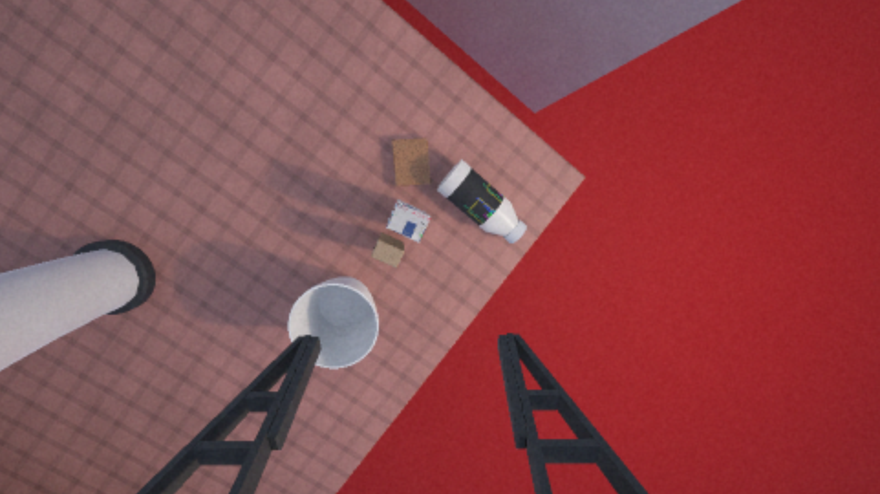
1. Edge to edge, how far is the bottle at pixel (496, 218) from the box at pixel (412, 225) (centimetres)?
3 cm
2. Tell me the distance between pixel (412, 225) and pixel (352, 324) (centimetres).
19 cm
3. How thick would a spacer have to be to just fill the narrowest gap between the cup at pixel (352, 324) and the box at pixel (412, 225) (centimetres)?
7 cm
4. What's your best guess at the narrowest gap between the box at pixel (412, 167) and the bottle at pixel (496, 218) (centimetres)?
1 cm
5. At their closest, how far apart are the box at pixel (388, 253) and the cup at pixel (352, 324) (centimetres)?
4 cm
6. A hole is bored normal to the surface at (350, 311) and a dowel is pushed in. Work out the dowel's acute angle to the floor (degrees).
90 degrees
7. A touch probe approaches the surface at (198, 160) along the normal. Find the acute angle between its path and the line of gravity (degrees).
0 degrees
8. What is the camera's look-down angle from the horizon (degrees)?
80 degrees
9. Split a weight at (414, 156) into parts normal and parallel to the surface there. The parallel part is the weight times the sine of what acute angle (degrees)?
0 degrees
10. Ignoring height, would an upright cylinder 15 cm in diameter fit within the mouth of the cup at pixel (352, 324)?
nope
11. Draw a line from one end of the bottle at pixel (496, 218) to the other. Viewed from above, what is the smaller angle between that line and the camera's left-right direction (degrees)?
40 degrees
